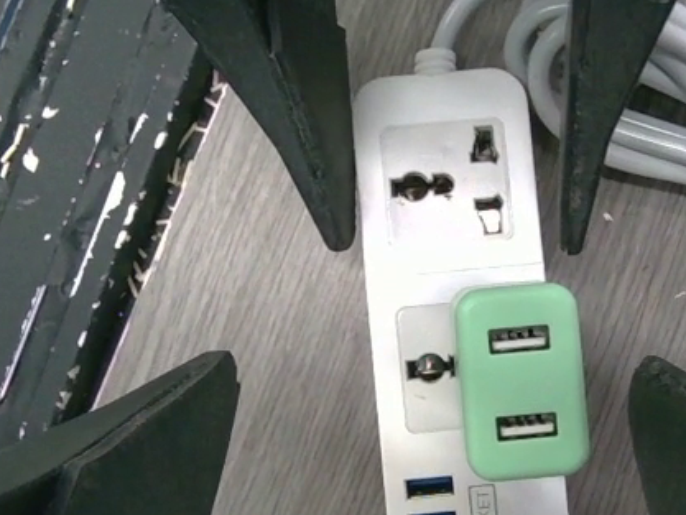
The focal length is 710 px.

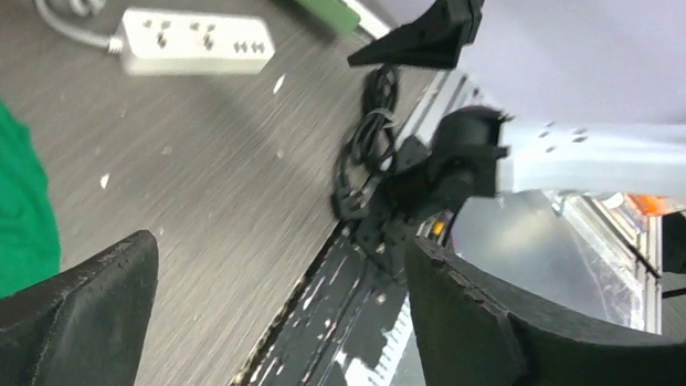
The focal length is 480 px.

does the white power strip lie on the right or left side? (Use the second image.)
left
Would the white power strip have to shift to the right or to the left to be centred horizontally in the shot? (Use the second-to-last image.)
left
